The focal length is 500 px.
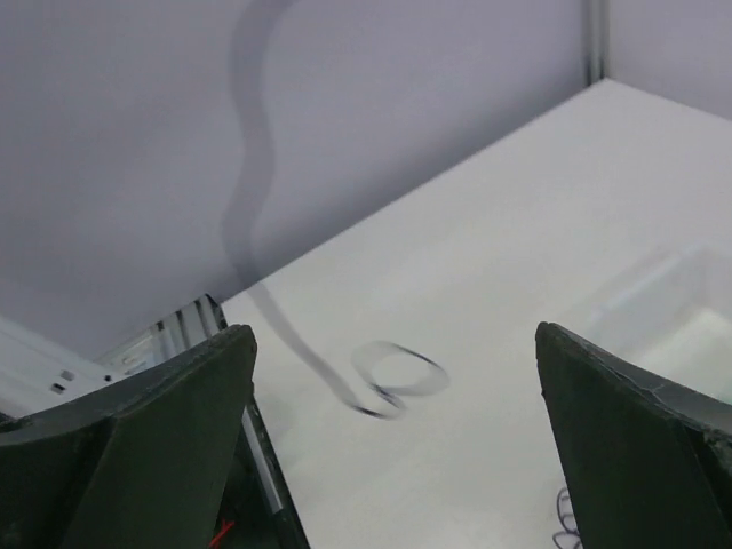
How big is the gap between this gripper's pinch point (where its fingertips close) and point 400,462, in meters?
0.35

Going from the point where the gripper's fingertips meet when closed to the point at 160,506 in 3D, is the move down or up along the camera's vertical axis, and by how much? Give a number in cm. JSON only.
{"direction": "down", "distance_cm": 2.6}

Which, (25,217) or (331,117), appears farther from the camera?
(331,117)

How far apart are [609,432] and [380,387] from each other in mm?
435

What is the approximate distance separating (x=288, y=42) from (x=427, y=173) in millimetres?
293

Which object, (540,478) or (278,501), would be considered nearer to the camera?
(540,478)

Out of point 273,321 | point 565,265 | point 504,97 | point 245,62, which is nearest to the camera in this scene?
point 565,265

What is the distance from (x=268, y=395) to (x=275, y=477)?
0.10 metres

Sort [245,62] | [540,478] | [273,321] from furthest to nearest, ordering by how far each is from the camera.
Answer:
[273,321] > [245,62] > [540,478]

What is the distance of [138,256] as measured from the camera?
26.03 inches

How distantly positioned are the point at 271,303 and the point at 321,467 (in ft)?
0.83

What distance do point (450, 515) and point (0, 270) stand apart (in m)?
0.57

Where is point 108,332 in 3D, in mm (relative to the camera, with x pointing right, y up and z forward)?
(-355, -80, 702)

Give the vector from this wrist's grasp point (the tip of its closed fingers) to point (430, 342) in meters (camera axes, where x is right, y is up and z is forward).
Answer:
(0.064, -0.057, 0.390)

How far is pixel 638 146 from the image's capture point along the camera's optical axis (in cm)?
64.3

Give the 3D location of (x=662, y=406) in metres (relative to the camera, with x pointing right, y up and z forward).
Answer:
(0.050, -0.022, 0.080)

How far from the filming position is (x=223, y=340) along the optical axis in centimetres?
12.9

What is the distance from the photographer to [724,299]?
0.43 m

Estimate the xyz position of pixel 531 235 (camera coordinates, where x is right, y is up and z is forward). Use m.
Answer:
(0.204, 0.049, 0.599)

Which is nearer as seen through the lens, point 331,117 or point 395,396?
point 395,396

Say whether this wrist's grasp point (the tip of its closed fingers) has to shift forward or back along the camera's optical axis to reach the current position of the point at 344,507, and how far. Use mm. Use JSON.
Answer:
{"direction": "forward", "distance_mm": 297}

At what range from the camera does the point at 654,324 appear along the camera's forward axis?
447 millimetres

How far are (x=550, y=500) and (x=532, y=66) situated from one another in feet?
2.10

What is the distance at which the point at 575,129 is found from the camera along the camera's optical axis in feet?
2.34

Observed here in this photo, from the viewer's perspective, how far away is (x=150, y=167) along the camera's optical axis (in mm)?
607

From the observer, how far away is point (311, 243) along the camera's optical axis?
30.02 inches

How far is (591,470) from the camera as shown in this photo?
4.11 inches
